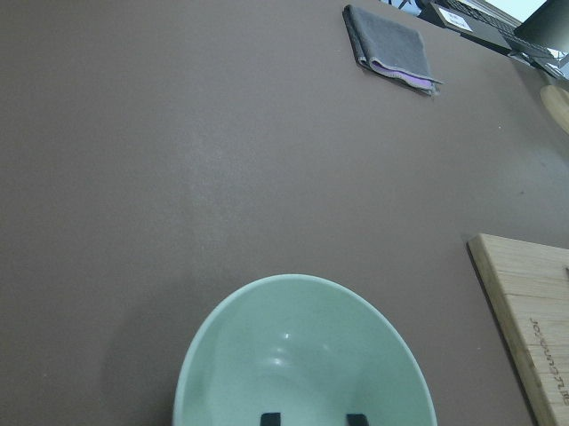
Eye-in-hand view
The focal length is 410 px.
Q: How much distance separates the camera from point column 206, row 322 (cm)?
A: Around 18.6 cm
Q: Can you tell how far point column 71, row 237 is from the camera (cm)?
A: Around 23.6 cm
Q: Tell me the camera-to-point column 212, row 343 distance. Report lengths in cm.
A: Around 20.9 cm
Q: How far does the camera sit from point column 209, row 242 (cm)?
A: Around 27.5 cm
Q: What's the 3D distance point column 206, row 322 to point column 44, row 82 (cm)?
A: Around 21.5 cm
